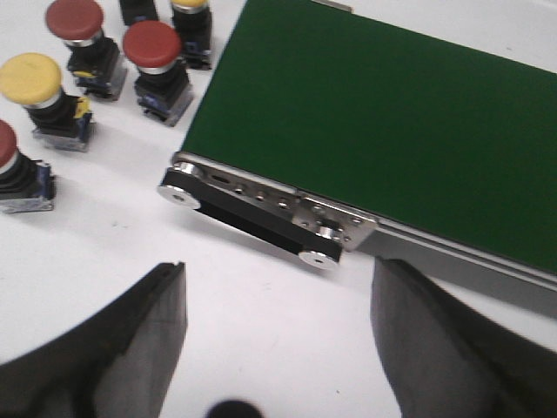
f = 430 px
**If you measured from the camera, would the spot at (179, 349) or the spot at (70, 363) be closer? Use a full sentence.**
From the camera's viewpoint, the closer of the spot at (179, 349) and the spot at (70, 363) is the spot at (70, 363).

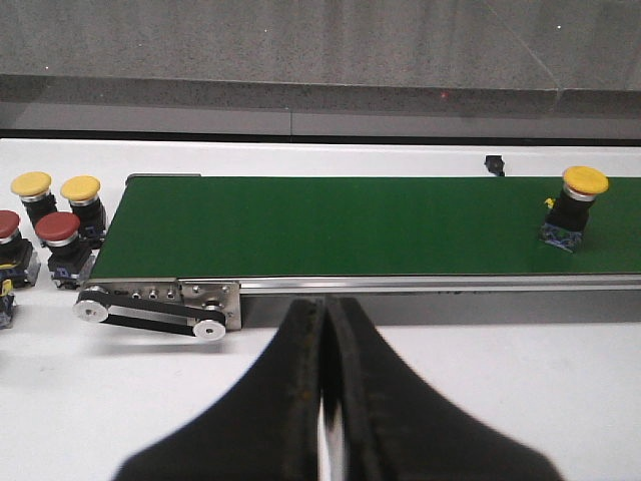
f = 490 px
**If you measured from the camera, would the spot at (426, 356) or the spot at (269, 404) be closer? Use a full sentence.**
From the camera's viewpoint, the closer of the spot at (426, 356) and the spot at (269, 404) is the spot at (269, 404).

